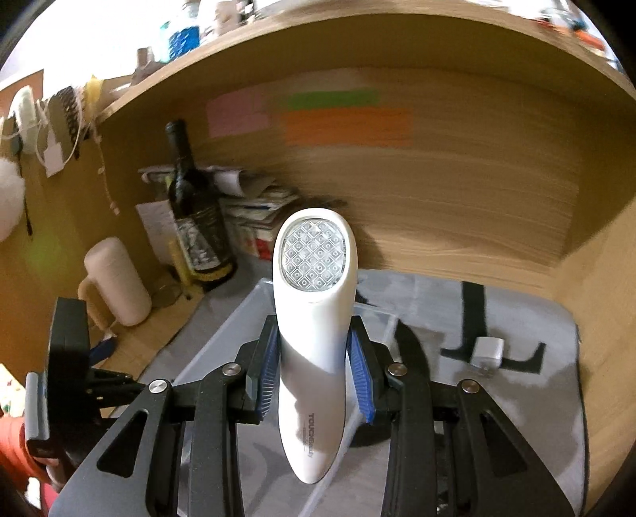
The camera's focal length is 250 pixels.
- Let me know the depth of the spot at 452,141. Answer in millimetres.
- Around 285 mm.
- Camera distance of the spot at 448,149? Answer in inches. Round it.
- Around 12 in.
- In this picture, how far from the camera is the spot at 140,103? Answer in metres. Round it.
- Around 0.23 m.
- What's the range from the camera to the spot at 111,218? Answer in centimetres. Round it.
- Around 33 cm.
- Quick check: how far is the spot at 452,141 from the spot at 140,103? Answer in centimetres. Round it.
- Around 46 cm.
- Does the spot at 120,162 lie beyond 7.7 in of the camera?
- Yes.
